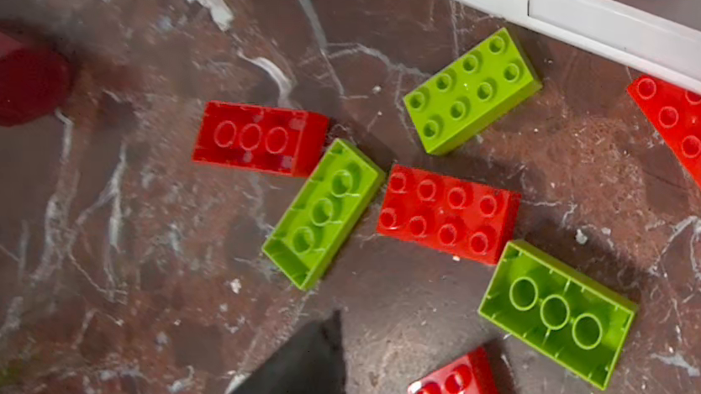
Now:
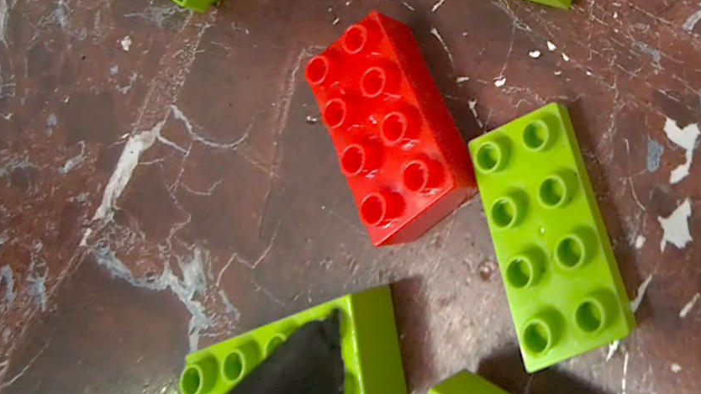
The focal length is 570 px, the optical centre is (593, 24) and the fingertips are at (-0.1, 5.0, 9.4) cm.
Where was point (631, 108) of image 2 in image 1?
out of view
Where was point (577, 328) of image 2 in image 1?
out of view
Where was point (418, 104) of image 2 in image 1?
out of view
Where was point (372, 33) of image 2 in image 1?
[465, 377]
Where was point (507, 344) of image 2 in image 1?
out of view
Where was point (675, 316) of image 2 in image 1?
out of view
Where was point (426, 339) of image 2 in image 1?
out of view
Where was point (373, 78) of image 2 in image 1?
out of view
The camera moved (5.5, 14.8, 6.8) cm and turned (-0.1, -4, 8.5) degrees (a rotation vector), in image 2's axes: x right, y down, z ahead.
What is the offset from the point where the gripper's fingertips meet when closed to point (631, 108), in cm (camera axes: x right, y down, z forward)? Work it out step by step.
Match in image 1: out of view, so can't triangulate
Depth by eye ≈ 17.6 cm
Right of the camera ≈ 1.2 cm
Down from the camera ≈ 2.4 cm
Offset = (right, down, depth) − fingertips = (1.2, 2.4, 17.6) − (-0.1, 5.0, 9.4) = (1.3, -2.6, 8.2) cm
Is that point where the fingertips would close? no
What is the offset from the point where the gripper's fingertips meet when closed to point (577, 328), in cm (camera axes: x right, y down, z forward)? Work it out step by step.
Match in image 1: out of view, so can't triangulate
Depth by eye ≈ 15.1 cm
Right of the camera ≈ -0.4 cm
Down from the camera ≈ 7.5 cm
Offset = (right, down, depth) − fingertips = (-0.4, 7.5, 15.1) − (-0.1, 5.0, 9.4) = (-0.3, 2.5, 5.7) cm
Is that point where the fingertips would close? no
